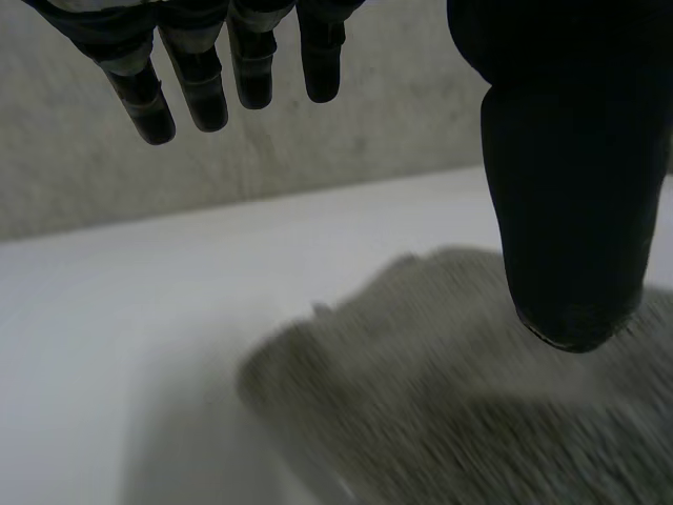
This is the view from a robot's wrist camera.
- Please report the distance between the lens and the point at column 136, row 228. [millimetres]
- Around 603 mm.
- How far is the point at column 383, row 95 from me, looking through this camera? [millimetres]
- Around 726 mm.
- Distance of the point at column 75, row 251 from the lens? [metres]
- Around 0.530 m.
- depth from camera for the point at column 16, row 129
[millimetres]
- Around 550 mm.
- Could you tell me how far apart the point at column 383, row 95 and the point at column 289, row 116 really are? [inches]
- Around 6.9 in.
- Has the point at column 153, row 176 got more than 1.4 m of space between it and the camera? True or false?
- False.
